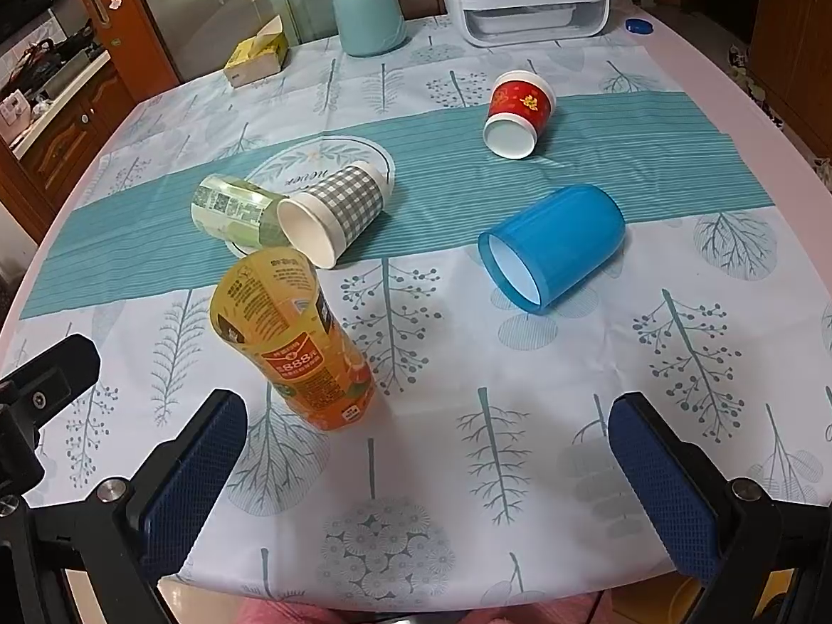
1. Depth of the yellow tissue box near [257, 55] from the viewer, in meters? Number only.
0.670
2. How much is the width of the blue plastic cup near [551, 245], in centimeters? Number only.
6.8
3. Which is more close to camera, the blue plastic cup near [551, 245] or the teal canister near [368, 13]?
blue plastic cup
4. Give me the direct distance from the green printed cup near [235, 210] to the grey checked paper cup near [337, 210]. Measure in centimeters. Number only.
11.1
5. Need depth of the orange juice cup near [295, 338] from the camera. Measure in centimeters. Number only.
21.1
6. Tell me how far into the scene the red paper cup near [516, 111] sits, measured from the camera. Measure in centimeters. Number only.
40.4
